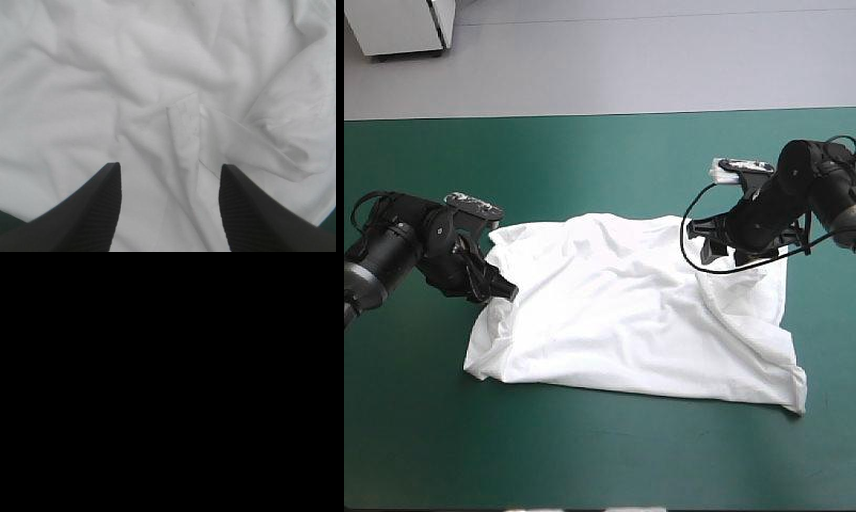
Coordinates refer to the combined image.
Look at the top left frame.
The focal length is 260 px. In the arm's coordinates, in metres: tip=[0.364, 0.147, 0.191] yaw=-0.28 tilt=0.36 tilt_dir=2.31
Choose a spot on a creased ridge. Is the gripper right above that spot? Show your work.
Creased ridge: pixel (183, 120)
Going straight down, the gripper lands at: (204, 134)
Gap right in the image ≈ -0.018 m
Gap up in the image ≈ 0.009 m
Image right, in the arm's axes = (cos(yaw), sin(yaw)) = (cos(-0.28), sin(-0.28)) = (0.961, -0.276)
Image up, in the arm's axes = (-sin(yaw), cos(yaw)) = (0.276, 0.961)
Move = gap right × image right + gap up × image up = -0.018 × (0.961, -0.276) + 0.009 × (0.276, 0.961) = (-0.015, 0.014) m
Target = tip + move = (0.364, 0.147) + (-0.015, 0.014) = (0.349, 0.161) m
Distance to move = √((-0.015)² + 0.014²) = 0.021 m
Lined up (within 0.02 m)? 0.021 ≥ 0.02, so no
